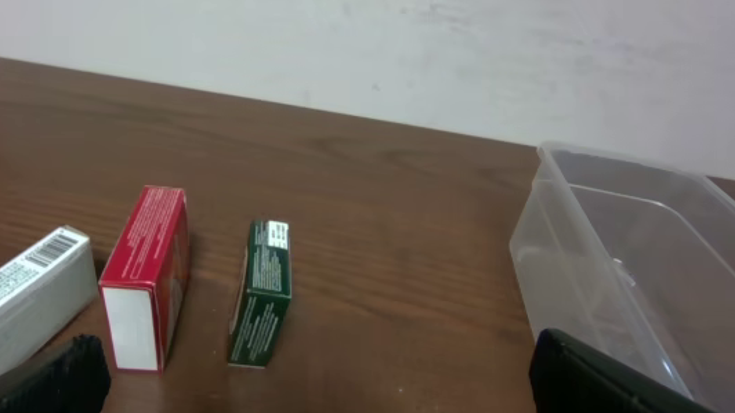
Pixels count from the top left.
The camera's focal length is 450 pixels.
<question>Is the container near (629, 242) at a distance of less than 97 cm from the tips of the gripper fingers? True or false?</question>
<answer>true</answer>
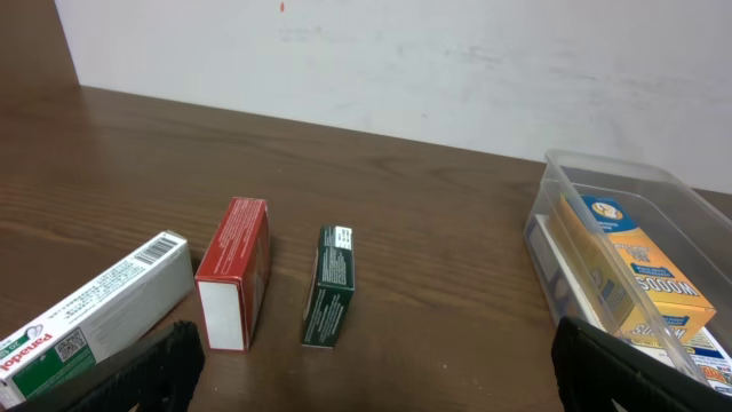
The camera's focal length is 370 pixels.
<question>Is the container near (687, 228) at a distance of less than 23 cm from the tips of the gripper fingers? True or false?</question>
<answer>false</answer>
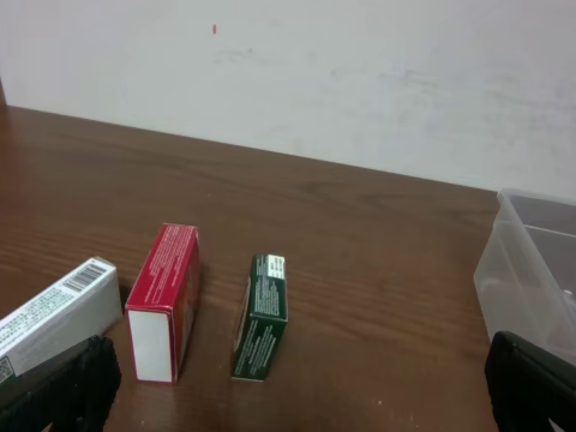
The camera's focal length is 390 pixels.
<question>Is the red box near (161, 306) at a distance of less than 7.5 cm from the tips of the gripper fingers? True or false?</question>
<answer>false</answer>
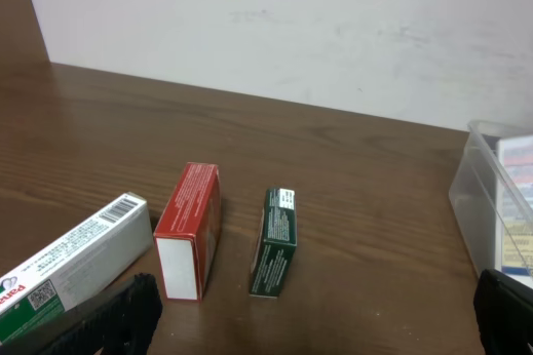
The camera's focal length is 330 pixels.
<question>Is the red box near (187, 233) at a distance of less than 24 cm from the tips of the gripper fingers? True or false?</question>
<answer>true</answer>
